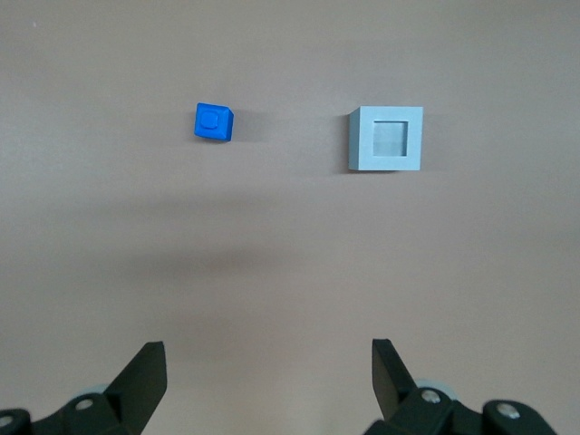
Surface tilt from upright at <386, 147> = 89°
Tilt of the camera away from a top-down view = 10°
